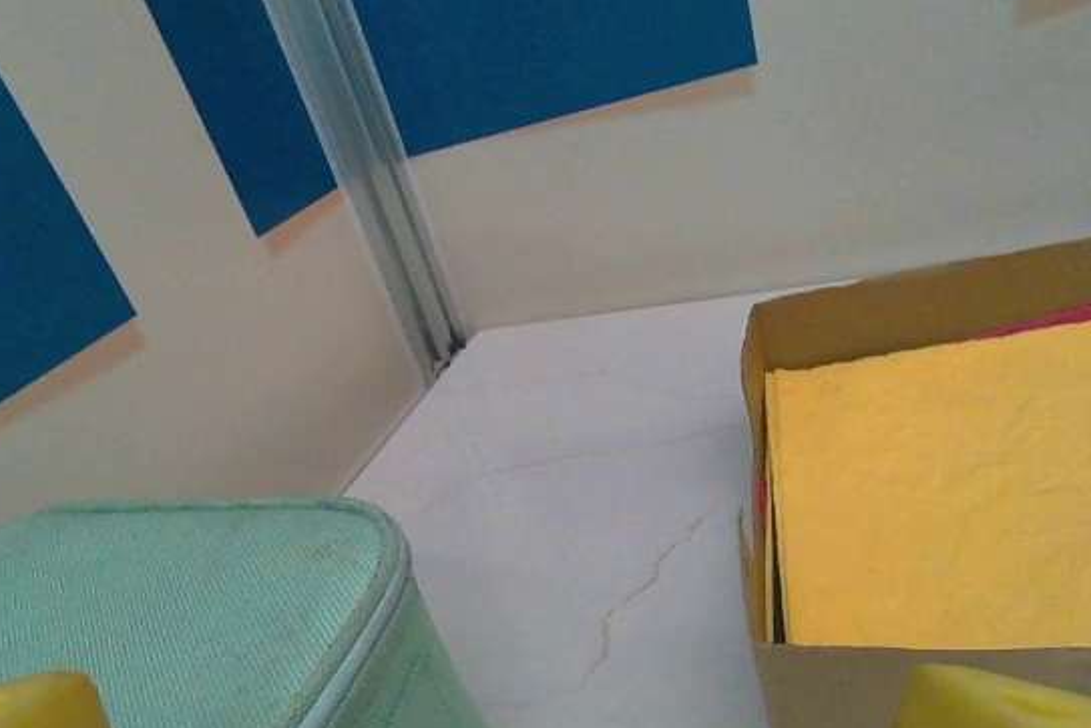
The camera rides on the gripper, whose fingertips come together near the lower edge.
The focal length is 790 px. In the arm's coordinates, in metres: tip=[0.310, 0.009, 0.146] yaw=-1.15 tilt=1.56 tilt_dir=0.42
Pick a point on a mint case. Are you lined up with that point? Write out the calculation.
Mint case: at (99, 638)
Spot straight below the gripper: below the picture
Offset right in the picture ≈ -0.135 m
Offset up in the picture ≈ 0.107 m
Picture right, in the arm's axes = (cos(yaw), sin(yaw)) = (cos(-1.15), sin(-1.15)) = (0.408, -0.913)
Picture up, in the arm's axes = (-sin(yaw), cos(yaw)) = (0.913, 0.408)
Move = offset right × picture right + offset up × picture up = -0.135 × (0.408, -0.913) + 0.107 × (0.913, 0.408) = (0.043, 0.167) m
New position = tip + move = (0.310, 0.009) + (0.043, 0.167) = (0.353, 0.176) m
Length of the move = √(0.043² + 0.167²) = 0.172 m
Lined up (within 0.02 m)? 0.172 ≥ 0.02, so no
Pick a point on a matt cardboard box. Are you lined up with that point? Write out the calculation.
Matt cardboard box: at (824, 722)
Spot straight below the gripper: below the picture
Offset right in the picture ≈ 0.056 m
Offset up in the picture ≈ 0.074 m
Picture right, in the arm's axes = (cos(yaw), sin(yaw)) = (cos(-1.15), sin(-1.15)) = (0.408, -0.913)
Picture up, in the arm's axes = (-sin(yaw), cos(yaw)) = (0.913, 0.408)
Move = offset right × picture right + offset up × picture up = 0.056 × (0.408, -0.913) + 0.074 × (0.913, 0.408) = (0.090, -0.021) m
New position = tip + move = (0.310, 0.009) + (0.090, -0.021) = (0.400, -0.012) m
Length of the move = √(0.090² + (-0.021)²) = 0.092 m
Lined up (within 0.02 m)? 0.092 ≥ 0.02, so no
